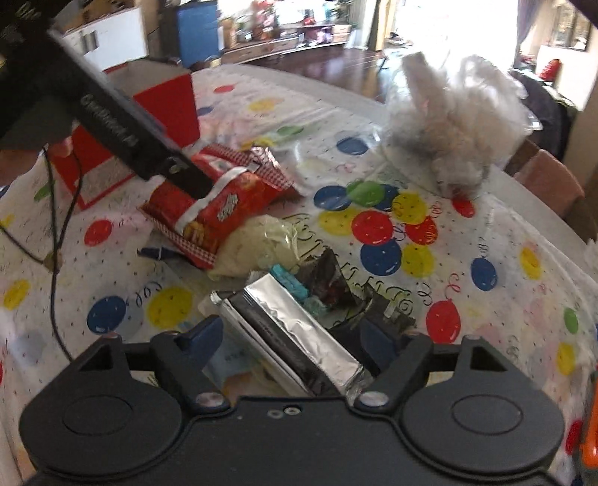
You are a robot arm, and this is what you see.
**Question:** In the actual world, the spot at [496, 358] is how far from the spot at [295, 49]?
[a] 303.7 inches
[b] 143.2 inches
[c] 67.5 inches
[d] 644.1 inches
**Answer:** b

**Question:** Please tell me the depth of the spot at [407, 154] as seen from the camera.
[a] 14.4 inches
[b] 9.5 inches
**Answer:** a

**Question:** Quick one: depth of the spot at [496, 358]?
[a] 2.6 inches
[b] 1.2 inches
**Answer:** a

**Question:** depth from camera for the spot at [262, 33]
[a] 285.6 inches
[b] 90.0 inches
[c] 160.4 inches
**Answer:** b

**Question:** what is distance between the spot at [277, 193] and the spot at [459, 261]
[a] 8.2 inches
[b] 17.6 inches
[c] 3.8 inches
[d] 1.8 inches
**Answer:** a

